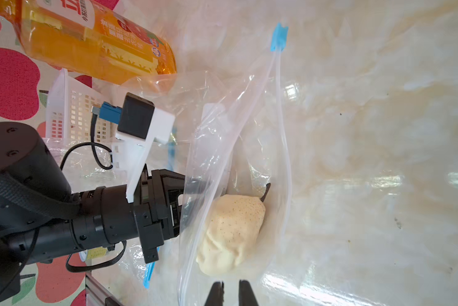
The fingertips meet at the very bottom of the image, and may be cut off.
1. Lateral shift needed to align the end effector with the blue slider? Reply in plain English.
Roughly 5.0 cm to the right for the blue slider.
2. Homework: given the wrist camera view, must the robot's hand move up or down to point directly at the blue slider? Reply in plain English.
It's up.
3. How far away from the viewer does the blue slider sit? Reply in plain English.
Maybe 21.5 cm.
